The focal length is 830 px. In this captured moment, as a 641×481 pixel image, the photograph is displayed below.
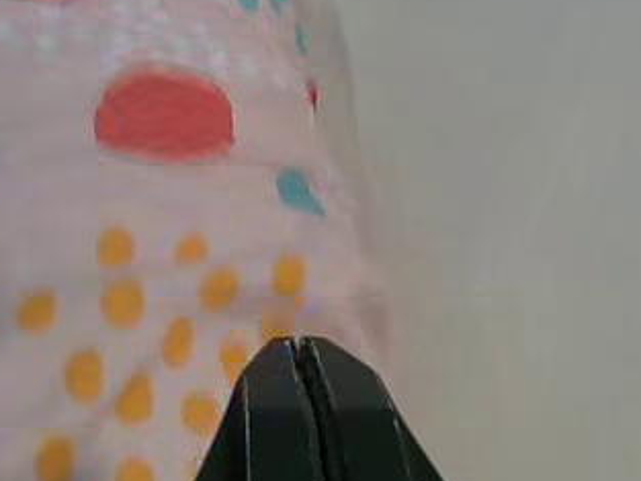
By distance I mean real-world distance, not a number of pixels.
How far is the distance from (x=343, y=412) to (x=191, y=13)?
30.3 cm

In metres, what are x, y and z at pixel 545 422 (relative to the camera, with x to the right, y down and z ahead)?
(0.091, 0.075, 0.356)

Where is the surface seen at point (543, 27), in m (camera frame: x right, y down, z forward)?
(0.121, -0.116, 0.481)

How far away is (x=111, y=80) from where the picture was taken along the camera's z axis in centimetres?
31.5

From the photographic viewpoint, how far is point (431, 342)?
37.5cm

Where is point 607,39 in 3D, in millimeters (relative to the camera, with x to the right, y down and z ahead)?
(152, -106, 473)

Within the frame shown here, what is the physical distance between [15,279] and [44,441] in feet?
0.176

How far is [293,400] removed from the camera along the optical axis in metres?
0.087

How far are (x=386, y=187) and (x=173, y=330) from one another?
0.617 feet

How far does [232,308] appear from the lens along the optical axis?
27.5 cm

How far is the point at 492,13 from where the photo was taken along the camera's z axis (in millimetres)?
490

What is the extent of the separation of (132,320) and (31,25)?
143mm

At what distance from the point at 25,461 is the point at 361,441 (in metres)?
0.177

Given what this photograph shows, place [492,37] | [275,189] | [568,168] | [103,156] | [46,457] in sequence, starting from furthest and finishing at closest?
1. [492,37]
2. [568,168]
3. [275,189]
4. [103,156]
5. [46,457]

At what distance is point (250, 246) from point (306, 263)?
2.0 cm

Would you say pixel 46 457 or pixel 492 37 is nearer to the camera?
pixel 46 457

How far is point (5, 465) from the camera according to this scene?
0.228 meters

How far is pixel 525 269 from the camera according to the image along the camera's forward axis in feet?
1.299

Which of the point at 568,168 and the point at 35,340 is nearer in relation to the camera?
the point at 35,340

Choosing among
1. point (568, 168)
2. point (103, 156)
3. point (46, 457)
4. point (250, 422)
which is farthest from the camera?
point (568, 168)

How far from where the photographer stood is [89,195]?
0.916ft

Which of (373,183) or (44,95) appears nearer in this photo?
(44,95)

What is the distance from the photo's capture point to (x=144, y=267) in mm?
269
